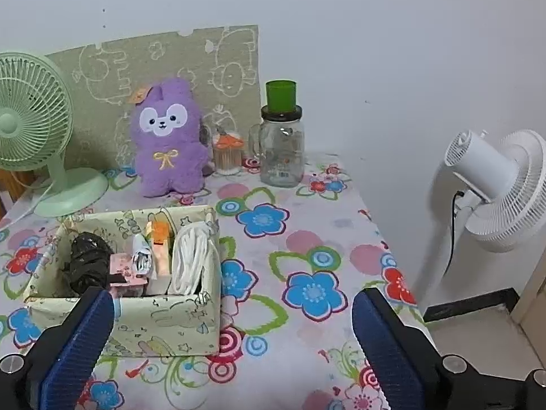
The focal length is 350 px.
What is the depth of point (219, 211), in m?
0.585
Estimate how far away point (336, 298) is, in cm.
40.2
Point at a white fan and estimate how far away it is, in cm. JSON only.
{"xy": [512, 195], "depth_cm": 54.4}
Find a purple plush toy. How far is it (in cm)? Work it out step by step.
Location: (170, 159)
Edge pixels: (133, 141), (199, 133)
Size in pixels = sqrt((199 - 133)^2 + (141 - 133)^2) = 66 px
Physical size: about 12.6 cm
Depth = focal length * physical size / size in pixels = 350 * 12.6 / 66 = 66.8 cm
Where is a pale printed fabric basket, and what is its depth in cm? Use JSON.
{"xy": [151, 325], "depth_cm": 31.0}
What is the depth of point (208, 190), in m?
0.646
